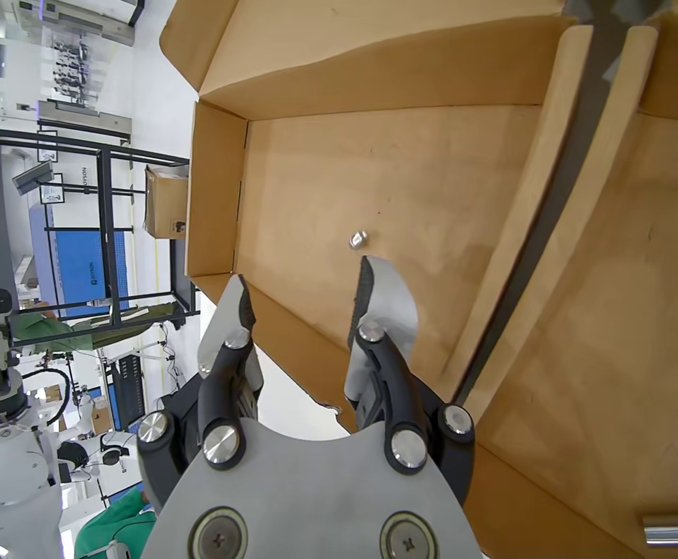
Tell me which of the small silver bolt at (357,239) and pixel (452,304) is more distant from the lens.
The small silver bolt at (357,239) is further.
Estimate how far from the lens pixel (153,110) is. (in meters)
2.616 m, roughly.
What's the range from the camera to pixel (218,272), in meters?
Around 0.358 m.
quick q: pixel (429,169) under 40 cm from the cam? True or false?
true
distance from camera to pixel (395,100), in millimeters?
Estimated at 169 mm.
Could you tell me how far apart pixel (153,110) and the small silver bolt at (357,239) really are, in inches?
Roughly 137.1 in in a straight line.
